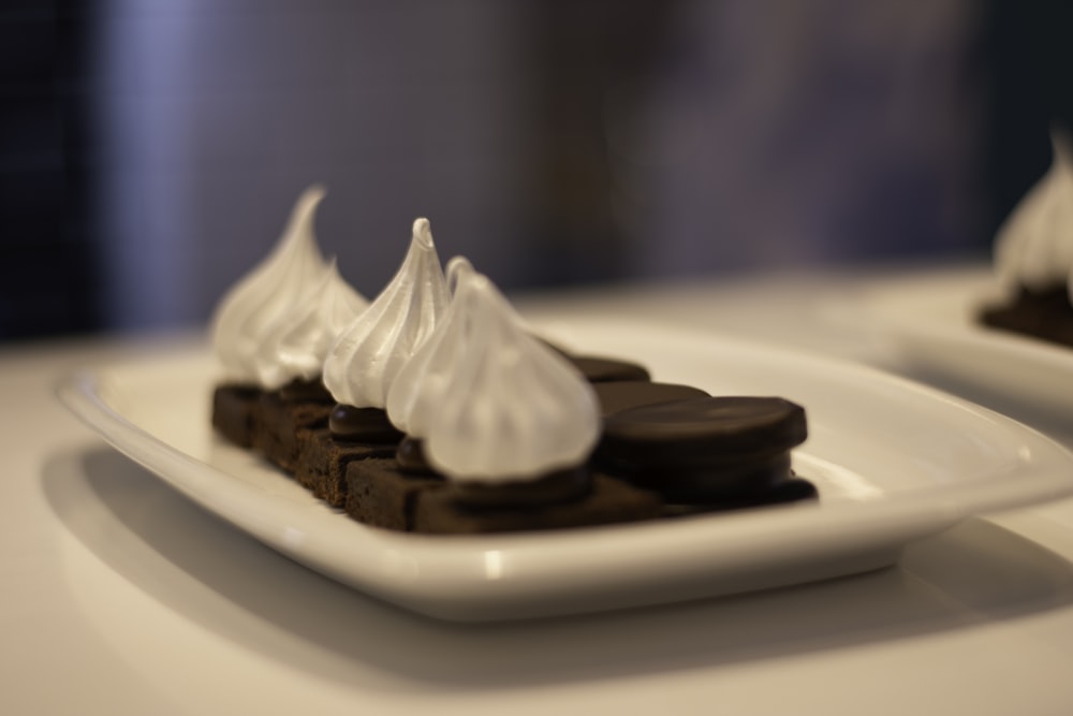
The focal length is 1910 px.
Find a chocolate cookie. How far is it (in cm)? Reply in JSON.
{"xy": [705, 446], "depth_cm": 34.8}
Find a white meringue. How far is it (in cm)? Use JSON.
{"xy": [498, 395], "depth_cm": 32.8}
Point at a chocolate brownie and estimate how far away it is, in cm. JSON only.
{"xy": [535, 517], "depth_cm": 32.9}
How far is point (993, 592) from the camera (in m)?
0.34
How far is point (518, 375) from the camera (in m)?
0.33
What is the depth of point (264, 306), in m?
0.47
